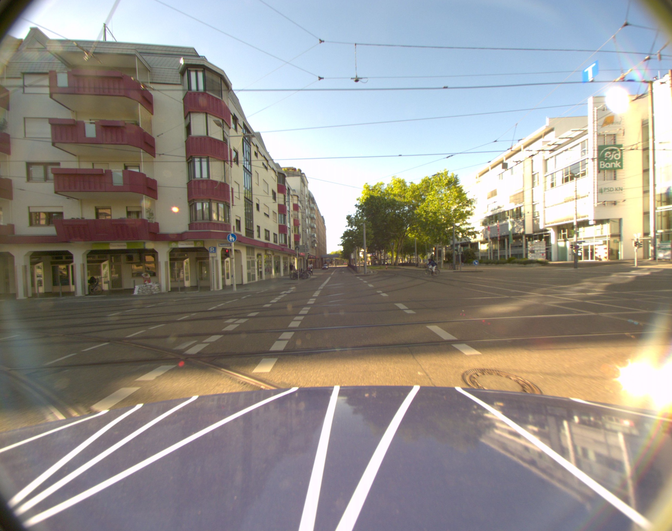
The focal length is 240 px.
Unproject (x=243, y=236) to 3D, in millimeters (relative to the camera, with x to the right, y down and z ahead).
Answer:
(-8092, -2752, 20285)

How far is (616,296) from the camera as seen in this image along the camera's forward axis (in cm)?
870

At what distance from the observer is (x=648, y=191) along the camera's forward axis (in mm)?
32693

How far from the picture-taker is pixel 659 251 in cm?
3209

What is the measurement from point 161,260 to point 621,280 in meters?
28.0

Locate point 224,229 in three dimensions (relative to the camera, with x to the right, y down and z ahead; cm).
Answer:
(-745, -254, 1558)

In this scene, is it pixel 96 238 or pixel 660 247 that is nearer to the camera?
pixel 96 238

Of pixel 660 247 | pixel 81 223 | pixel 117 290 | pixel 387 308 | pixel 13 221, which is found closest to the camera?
pixel 387 308

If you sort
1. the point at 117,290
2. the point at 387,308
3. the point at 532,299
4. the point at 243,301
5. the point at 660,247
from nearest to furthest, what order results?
the point at 387,308 → the point at 532,299 → the point at 243,301 → the point at 117,290 → the point at 660,247

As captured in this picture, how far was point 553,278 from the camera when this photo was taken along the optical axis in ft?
52.8

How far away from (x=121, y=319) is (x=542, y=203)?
60.7 meters

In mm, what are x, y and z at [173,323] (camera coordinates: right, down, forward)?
(-5068, 1723, 7298)

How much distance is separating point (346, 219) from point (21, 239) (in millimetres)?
32338

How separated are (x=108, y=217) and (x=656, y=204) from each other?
62.4 metres

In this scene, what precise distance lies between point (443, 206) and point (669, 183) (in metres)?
28.5

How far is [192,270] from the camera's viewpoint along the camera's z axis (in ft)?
64.2

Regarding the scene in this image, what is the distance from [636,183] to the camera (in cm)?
3559

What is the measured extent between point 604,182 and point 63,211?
6149 cm

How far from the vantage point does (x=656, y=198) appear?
108 feet

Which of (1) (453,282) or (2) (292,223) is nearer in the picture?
(1) (453,282)

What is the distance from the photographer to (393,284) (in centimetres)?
1566

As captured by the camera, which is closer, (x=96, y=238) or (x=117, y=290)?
(x=96, y=238)

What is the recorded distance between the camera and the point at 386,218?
1999 inches
